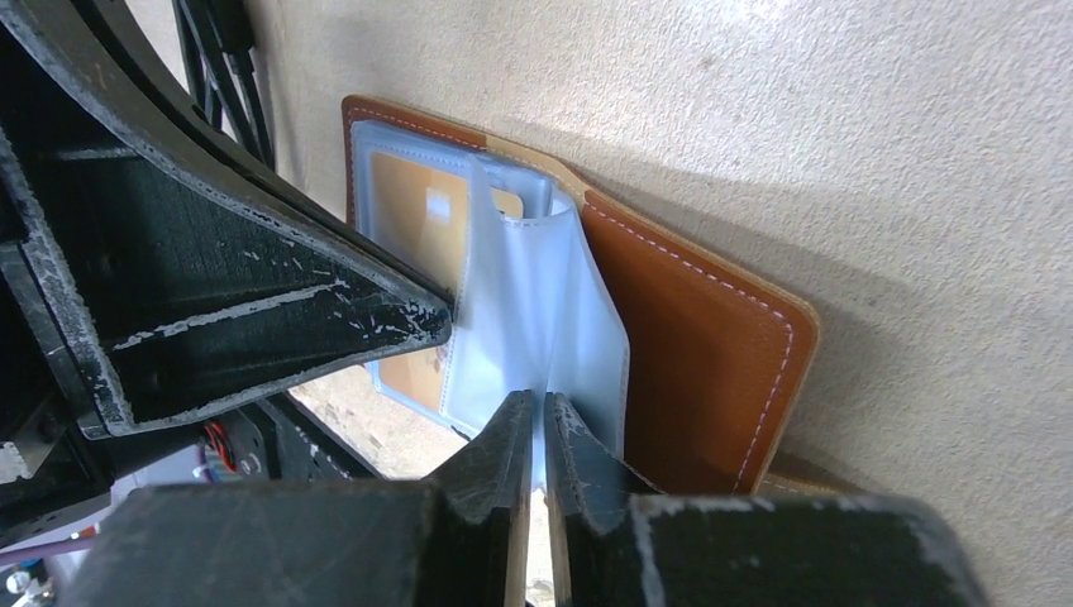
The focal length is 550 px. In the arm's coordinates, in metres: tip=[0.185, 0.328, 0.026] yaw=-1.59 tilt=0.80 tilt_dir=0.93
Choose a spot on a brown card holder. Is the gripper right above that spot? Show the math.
Brown card holder: pixel (724, 334)
Spot straight below the gripper: (577, 384)
Offset right in the image ≈ 0.044 m
Offset up in the image ≈ 0.032 m
Image right, in the arm's axes = (cos(yaw), sin(yaw)) = (cos(-1.59), sin(-1.59)) = (-0.019, -1.000)
Image up, in the arm's axes = (-sin(yaw), cos(yaw)) = (1.000, -0.019)
Move = offset right · image right + offset up · image up = 0.044 · (-0.019, -1.000) + 0.032 · (1.000, -0.019) = (0.031, -0.045) m
New position = tip + move = (0.185, 0.328) + (0.031, -0.045) = (0.216, 0.283) m
Distance to move = √(0.031² + (-0.045)²) = 0.055 m
Lined up (within 0.02 m)? 0.055 ≥ 0.02, so no
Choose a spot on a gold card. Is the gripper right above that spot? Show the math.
Gold card: pixel (423, 195)
Spot straight below the gripper: (577, 384)
Offset right in the image ≈ -0.050 m
Offset up in the image ≈ 0.051 m
Image right, in the arm's axes = (cos(yaw), sin(yaw)) = (cos(-1.59), sin(-1.59)) = (-0.019, -1.000)
Image up, in the arm's axes = (-sin(yaw), cos(yaw)) = (1.000, -0.019)
Move = offset right · image right + offset up · image up = -0.050 · (-0.019, -1.000) + 0.051 · (1.000, -0.019) = (0.052, 0.049) m
New position = tip + move = (0.185, 0.328) + (0.052, 0.049) = (0.237, 0.377) m
Distance to move = √(0.052² + 0.049²) = 0.071 m
Lined up (within 0.02 m)? 0.071 ≥ 0.02, so no
